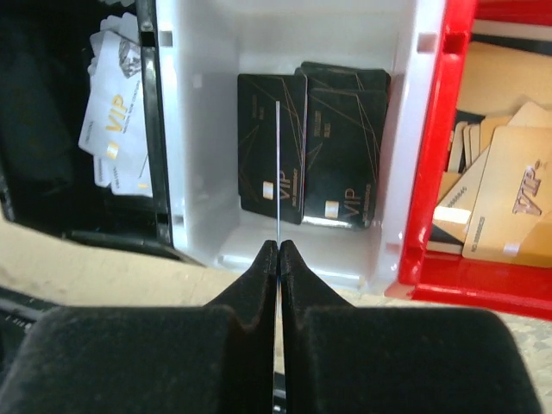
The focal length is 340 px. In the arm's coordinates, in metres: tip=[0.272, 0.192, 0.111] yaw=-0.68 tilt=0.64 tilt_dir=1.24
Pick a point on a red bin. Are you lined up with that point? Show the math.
Red bin: at (437, 171)
Spot straight below the gripper: (310, 201)
Offset right in the picture ~ 0.065 m
Offset up in the picture ~ 0.033 m
Picture right, in the arm's axes = (cos(yaw), sin(yaw)) = (cos(-0.68), sin(-0.68)) = (0.778, -0.629)
Picture up, in the arm's axes = (-sin(yaw), cos(yaw)) = (0.629, 0.778)
Move = offset right * picture right + offset up * picture up = 0.065 * (0.778, -0.629) + 0.033 * (0.629, 0.778) = (0.071, -0.015) m
Goal = tip + move = (0.272, 0.192) + (0.071, -0.015) = (0.343, 0.177) m
Distance to move = sqrt(0.071**2 + (-0.015)**2) = 0.073 m
Lined up (within 0.02 m)? 0.073 >= 0.02, so no
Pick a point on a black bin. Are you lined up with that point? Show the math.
Black bin: at (154, 130)
Spot straight below the gripper: (310, 201)
Offset right in the picture ~ -0.069 m
Offset up in the picture ~ 0.049 m
Picture right, in the arm's axes = (cos(yaw), sin(yaw)) = (cos(-0.68), sin(-0.68)) = (0.778, -0.629)
Picture up, in the arm's axes = (-sin(yaw), cos(yaw)) = (0.629, 0.778)
Move = offset right * picture right + offset up * picture up = -0.069 * (0.778, -0.629) + 0.049 * (0.629, 0.778) = (-0.023, 0.082) m
Goal = tip + move = (0.272, 0.192) + (-0.023, 0.082) = (0.249, 0.274) m
Distance to move = sqrt((-0.023)**2 + 0.082**2) = 0.085 m
Lined up (within 0.02 m)? 0.085 >= 0.02, so no
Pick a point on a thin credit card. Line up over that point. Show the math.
Thin credit card: at (278, 172)
Spot straight below the gripper: (310, 201)
Offset right in the picture ~ -0.019 m
Offset up in the picture ~ 0.019 m
Picture right, in the arm's axes = (cos(yaw), sin(yaw)) = (cos(-0.68), sin(-0.68)) = (0.778, -0.629)
Picture up, in the arm's axes = (-sin(yaw), cos(yaw)) = (0.629, 0.778)
Move = offset right * picture right + offset up * picture up = -0.019 * (0.778, -0.629) + 0.019 * (0.629, 0.778) = (-0.003, 0.027) m
Goal = tip + move = (0.272, 0.192) + (-0.003, 0.027) = (0.269, 0.219) m
Distance to move = sqrt((-0.003)**2 + 0.027**2) = 0.027 m
Lined up before moving (within 0.02 m)? 0.027 >= 0.02, so no
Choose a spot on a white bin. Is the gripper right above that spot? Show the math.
White bin: at (207, 130)
Spot straight below the gripper: (310, 201)
Offset right in the picture ~ -0.053 m
Offset up in the picture ~ 0.048 m
Picture right, in the arm's axes = (cos(yaw), sin(yaw)) = (cos(-0.68), sin(-0.68)) = (0.778, -0.629)
Picture up, in the arm's axes = (-sin(yaw), cos(yaw)) = (0.629, 0.778)
Move = offset right * picture right + offset up * picture up = -0.053 * (0.778, -0.629) + 0.048 * (0.629, 0.778) = (-0.011, 0.071) m
Goal = tip + move = (0.272, 0.192) + (-0.011, 0.071) = (0.261, 0.263) m
Distance to move = sqrt((-0.011)**2 + 0.071**2) = 0.072 m
Lined up (within 0.02 m)? 0.072 >= 0.02, so no
